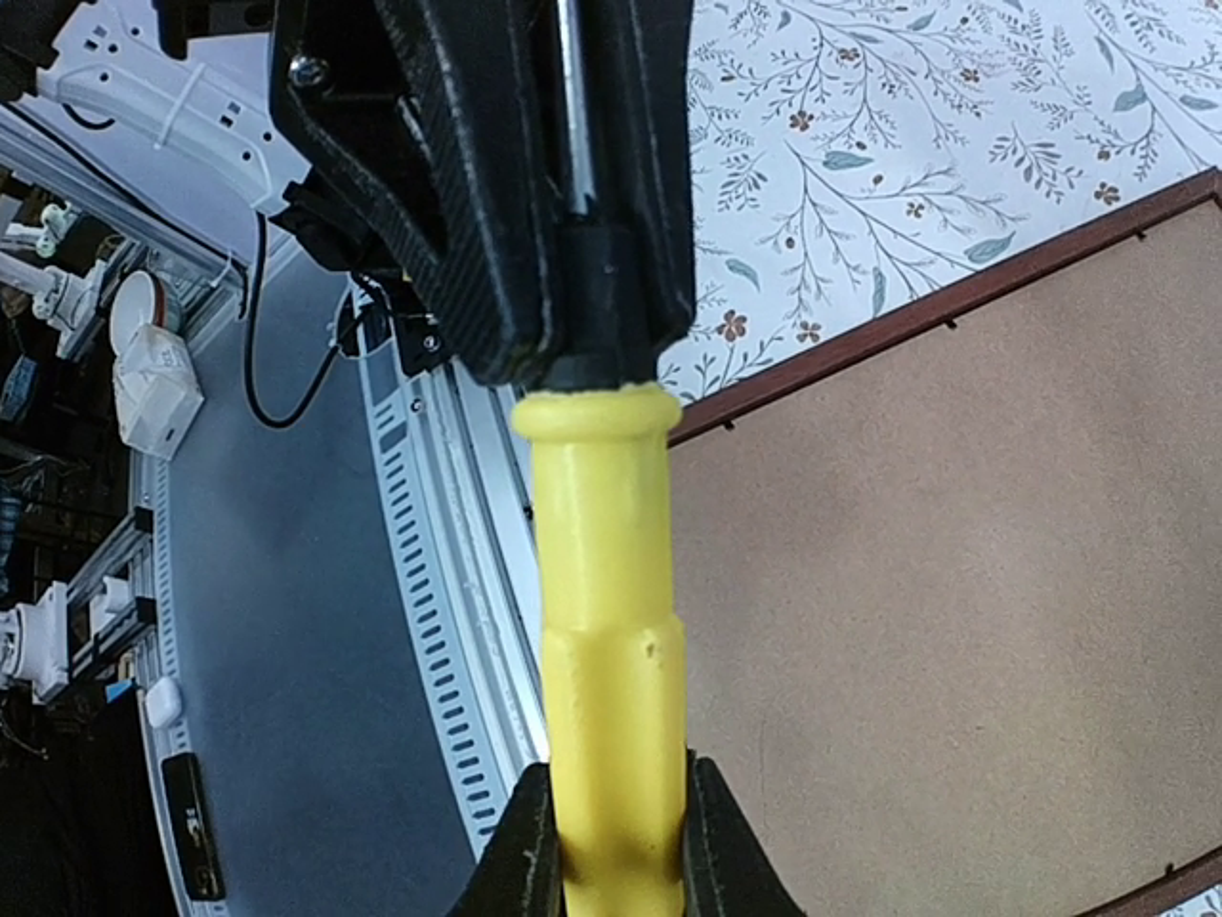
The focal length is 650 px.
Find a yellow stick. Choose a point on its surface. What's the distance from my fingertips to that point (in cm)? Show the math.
Where the fingertips would meet: pixel (622, 788), depth ≈ 9.3 cm
Yellow stick: pixel (613, 631), depth ≈ 7.0 cm
Forward = object depth - fingertip depth = 7.0 - 9.3 = -2.3 cm
Right of the fingertips ≈ -0.1 cm
Down from the fingertips ≈ -3.3 cm
Distance = √(forward² + right² + down²) = √((-2.3)² + (-0.1)² + (-3.3)²) = 4.0 cm
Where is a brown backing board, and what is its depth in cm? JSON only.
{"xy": [948, 558], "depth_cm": 27.8}
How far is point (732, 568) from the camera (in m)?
0.325
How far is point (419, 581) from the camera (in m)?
0.418
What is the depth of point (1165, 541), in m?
0.229
